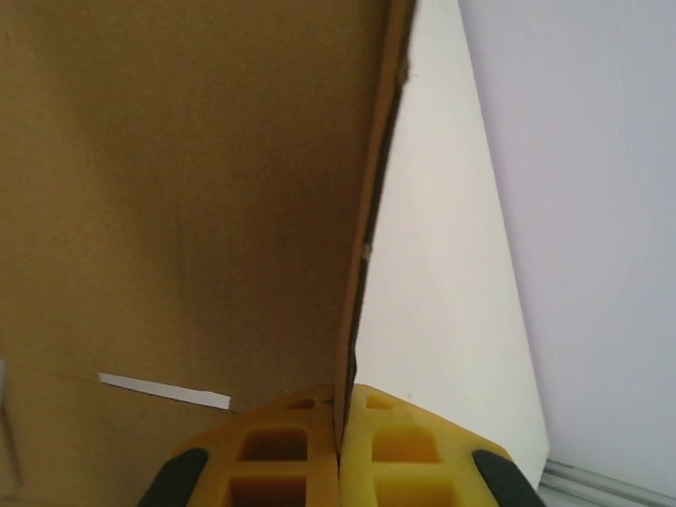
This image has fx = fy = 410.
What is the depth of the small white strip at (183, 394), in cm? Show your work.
Actual size ≈ 4.9 cm
Edge pixels: (100, 379), (229, 403)
Size in pixels = √((229 − 100)² + (403 − 379)²) = 131 px
Distance = focal length × actual size ÷ size in pixels = 410 × 4.9 ÷ 131 = 15.3 cm
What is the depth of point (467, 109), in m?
0.38
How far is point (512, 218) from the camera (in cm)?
45.2
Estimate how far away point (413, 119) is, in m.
0.31
